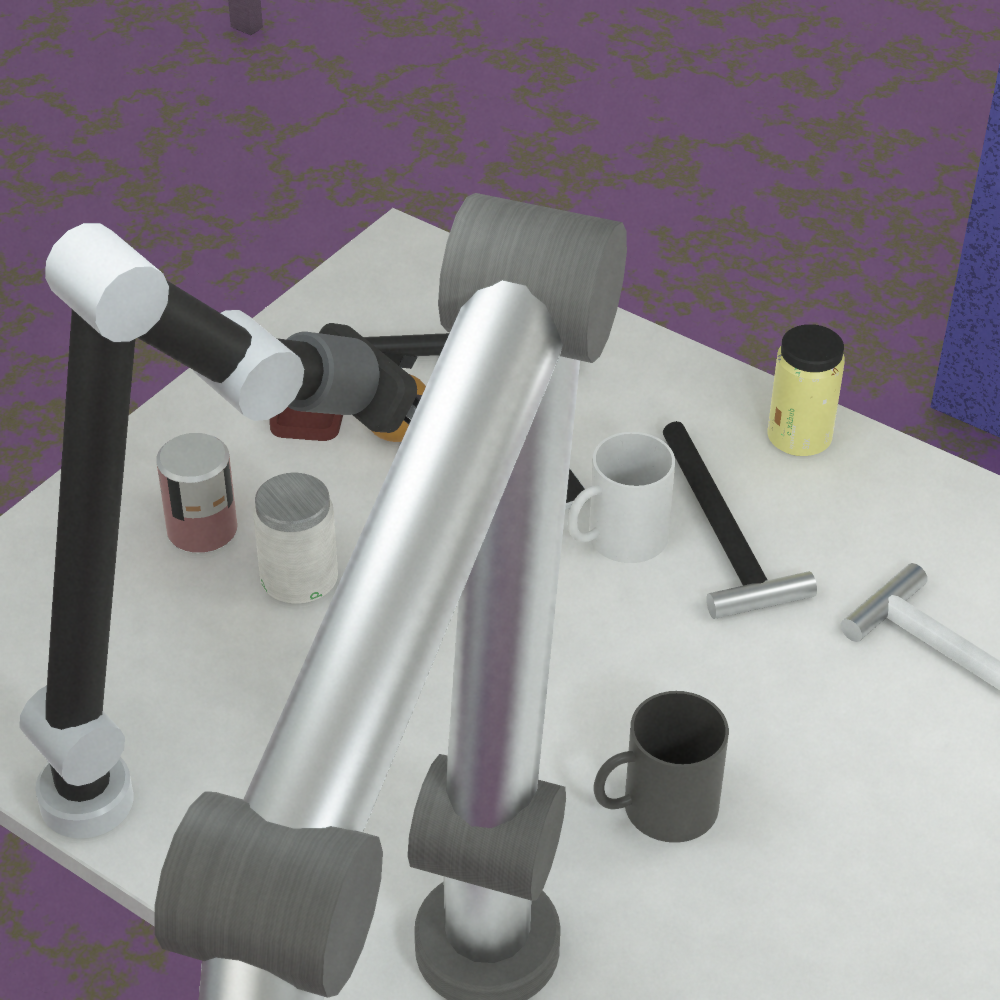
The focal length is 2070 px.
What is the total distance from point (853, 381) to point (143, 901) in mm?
2224

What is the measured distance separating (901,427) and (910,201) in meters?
0.689

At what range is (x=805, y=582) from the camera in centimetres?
210.1

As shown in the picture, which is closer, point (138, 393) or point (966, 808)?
point (966, 808)

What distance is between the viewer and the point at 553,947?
5.825ft

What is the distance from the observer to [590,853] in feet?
6.195

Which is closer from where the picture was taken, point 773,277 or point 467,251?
point 467,251

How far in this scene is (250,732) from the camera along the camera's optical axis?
78.26 inches

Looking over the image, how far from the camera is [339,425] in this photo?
2.295 m

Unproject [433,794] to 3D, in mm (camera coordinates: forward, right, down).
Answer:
(1658, -53, 236)

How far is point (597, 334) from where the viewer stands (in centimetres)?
139.9

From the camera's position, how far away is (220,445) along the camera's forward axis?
6.947 ft

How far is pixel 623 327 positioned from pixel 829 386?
1.047 feet

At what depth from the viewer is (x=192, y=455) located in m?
2.106

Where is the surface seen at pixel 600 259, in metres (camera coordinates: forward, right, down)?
(1.356, 0.066, -0.158)

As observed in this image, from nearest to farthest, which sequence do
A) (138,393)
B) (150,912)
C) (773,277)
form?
(150,912) < (138,393) < (773,277)

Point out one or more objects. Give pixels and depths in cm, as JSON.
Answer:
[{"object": "can", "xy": [197, 492], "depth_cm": 209.4}, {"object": "mug", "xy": [628, 509], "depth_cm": 210.0}]

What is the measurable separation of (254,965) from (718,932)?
28.92 inches
